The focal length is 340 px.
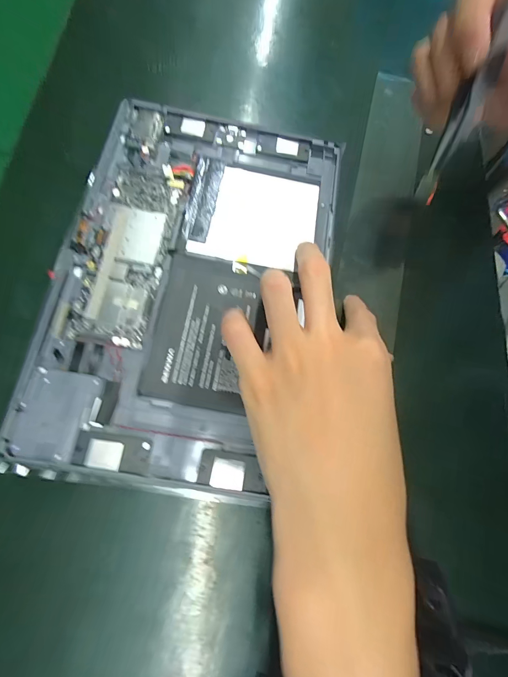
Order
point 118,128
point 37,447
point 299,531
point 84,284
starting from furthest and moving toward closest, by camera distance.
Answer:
1. point 118,128
2. point 84,284
3. point 37,447
4. point 299,531

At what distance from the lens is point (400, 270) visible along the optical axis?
13.60 inches

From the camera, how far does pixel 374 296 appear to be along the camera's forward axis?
1.173 ft

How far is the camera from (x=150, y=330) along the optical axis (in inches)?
8.03

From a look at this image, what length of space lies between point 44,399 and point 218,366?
9.7 cm

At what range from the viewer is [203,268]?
0.713ft

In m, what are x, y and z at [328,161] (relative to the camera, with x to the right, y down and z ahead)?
(0.056, -0.135, 0.257)

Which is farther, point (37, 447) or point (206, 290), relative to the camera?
point (206, 290)

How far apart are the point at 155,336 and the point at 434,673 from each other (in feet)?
0.650

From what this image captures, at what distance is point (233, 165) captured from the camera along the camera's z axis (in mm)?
245

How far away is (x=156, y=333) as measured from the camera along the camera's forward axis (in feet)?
0.667

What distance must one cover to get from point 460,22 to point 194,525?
29.7 cm

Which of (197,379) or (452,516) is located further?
(452,516)

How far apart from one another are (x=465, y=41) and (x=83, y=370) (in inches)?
10.26

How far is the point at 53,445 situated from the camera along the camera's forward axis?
17.7 cm

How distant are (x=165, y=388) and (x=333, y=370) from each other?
0.316ft

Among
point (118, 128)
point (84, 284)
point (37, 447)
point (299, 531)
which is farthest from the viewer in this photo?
point (118, 128)

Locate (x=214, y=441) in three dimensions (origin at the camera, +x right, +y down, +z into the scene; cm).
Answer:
(-2.3, 5.8, 18.9)

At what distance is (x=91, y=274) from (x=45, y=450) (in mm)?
106

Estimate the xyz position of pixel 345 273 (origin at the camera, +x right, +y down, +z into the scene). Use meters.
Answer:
(0.098, -0.071, 0.363)

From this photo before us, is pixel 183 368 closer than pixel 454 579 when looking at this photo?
Yes

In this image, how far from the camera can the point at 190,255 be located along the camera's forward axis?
0.717 feet

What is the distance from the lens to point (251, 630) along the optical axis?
18.2 centimetres
